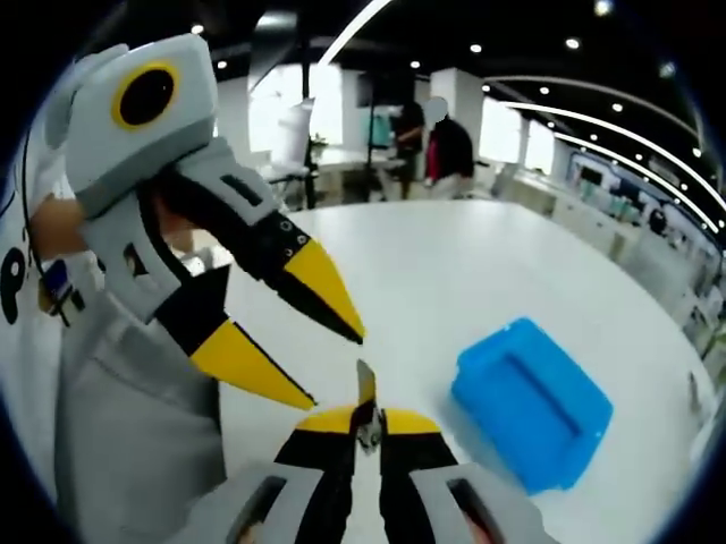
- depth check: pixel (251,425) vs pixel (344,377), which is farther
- Pixel (344,377).
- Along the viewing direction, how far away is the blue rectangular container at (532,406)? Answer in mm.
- 198 mm.
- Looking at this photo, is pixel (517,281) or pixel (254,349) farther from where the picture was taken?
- Pixel (517,281).
